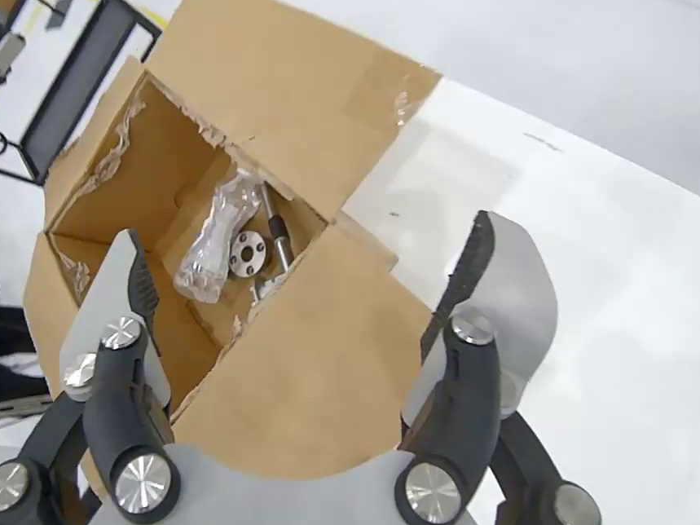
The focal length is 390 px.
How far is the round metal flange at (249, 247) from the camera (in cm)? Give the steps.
Real size ≈ 5.6 cm
Edges: (246, 277), (251, 231)
Size in pixels = sqrt((251 - 246)^2 + (277 - 231)^2) = 46 px
Distance = focal length * real size / size in pixels = 390 * 5.6 / 46 = 47.5 cm
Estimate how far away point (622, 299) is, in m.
0.298
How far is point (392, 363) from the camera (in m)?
0.238
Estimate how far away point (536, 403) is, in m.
0.314
